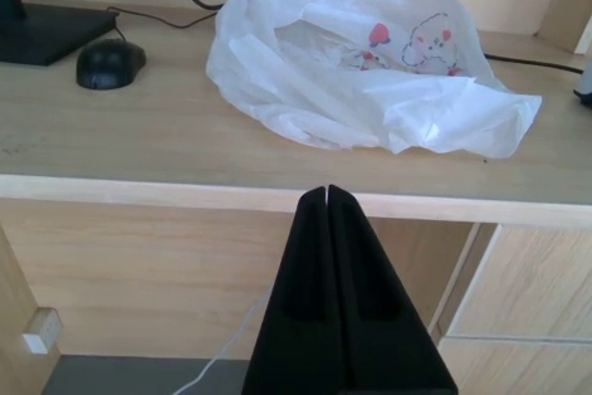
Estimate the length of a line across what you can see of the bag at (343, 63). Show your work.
True size ≈ 24.5 cm
Edges: (210, 54), (492, 74)
Size in pixels = √((492 - 210)² + (74 - 54)²) = 283 px
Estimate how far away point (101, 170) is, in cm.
26.8
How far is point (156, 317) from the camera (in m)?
1.05
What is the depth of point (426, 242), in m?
0.38
